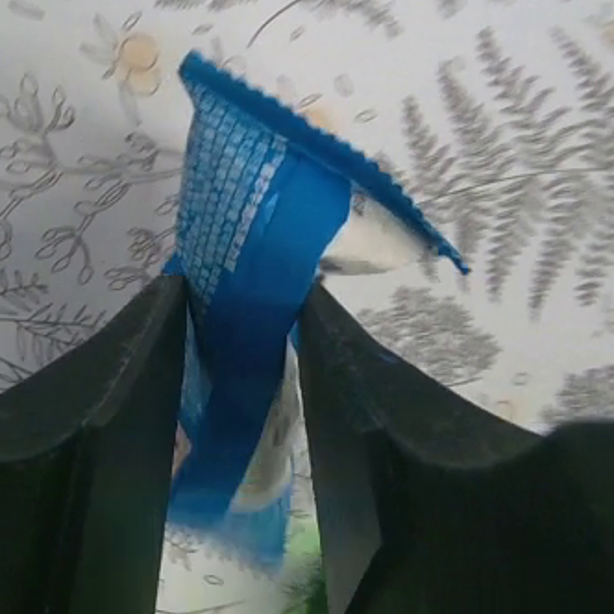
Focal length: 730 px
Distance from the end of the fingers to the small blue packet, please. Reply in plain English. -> 1.2 in, roughly.
